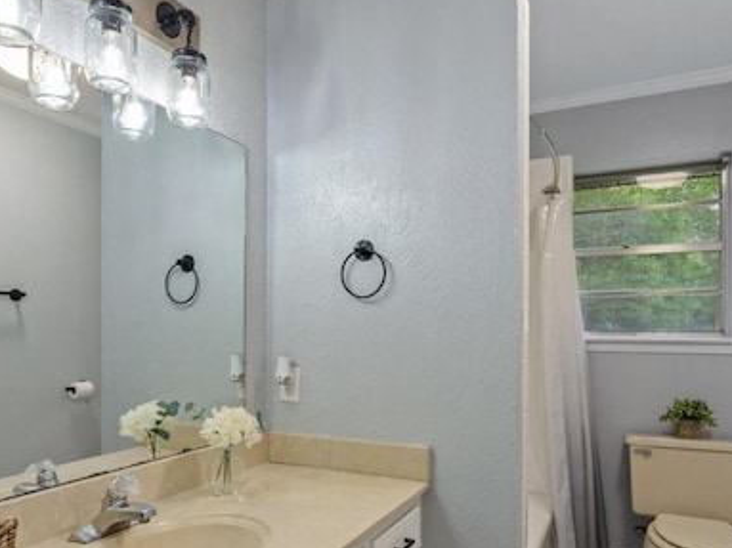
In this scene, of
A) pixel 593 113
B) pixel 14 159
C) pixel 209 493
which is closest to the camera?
pixel 14 159

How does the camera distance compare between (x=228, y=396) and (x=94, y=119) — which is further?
(x=228, y=396)

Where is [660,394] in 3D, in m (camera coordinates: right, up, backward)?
(1.50, -0.63, -2.85)

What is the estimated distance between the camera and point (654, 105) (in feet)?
9.91

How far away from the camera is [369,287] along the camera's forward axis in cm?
178

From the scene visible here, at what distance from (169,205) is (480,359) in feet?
3.32

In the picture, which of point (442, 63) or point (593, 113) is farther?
point (593, 113)

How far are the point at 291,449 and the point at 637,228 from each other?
2295 mm

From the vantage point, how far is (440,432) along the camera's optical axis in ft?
5.41

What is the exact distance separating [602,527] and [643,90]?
2295 mm

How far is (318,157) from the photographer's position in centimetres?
190

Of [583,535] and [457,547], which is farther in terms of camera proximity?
[583,535]

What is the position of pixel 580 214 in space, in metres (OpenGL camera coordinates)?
(1.21, 0.32, -3.23)

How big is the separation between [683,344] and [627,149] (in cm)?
105

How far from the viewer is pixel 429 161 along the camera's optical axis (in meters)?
1.74

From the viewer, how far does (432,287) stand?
1701 mm

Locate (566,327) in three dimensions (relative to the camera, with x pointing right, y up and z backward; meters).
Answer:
(1.00, -0.28, -2.80)

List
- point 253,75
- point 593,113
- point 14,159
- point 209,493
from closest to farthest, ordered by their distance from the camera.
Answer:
point 14,159 < point 209,493 < point 253,75 < point 593,113

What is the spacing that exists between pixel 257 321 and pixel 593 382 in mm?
1982

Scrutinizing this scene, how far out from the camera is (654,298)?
302 cm

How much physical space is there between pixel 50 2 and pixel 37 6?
0.68 ft

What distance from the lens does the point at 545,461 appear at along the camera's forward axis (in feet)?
8.89

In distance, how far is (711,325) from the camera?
9.51 ft
